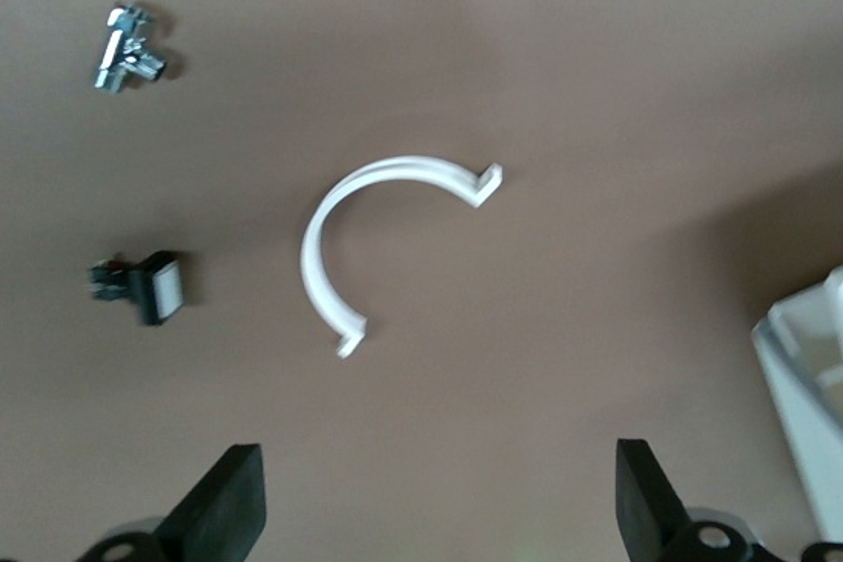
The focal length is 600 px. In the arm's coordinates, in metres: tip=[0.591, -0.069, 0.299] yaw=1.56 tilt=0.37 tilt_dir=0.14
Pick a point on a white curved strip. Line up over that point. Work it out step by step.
White curved strip: at (433, 171)
Spot straight below the gripper: (439, 132)
Offset right in the image ≈ -0.006 m
Offset up in the image ≈ -0.027 m
Image right, in the arm's axes = (cos(yaw), sin(yaw)) = (cos(1.56), sin(1.56)) = (0.011, 1.000)
Image up, in the arm's axes = (-sin(yaw), cos(yaw)) = (-1.000, 0.011)
Move = offset right × image right + offset up × image up = -0.006 × (0.011, 1.000) + (-0.027) × (-1.000, 0.011) = (0.027, -0.006) m
New position = tip + move = (0.591, -0.069) + (0.027, -0.006) = (0.618, -0.075) m
Length of the move = √(0.027² + (-0.006)²) = 0.028 m
Lined up to begin with (within 0.02 m)? 0.028 ≥ 0.02, so no
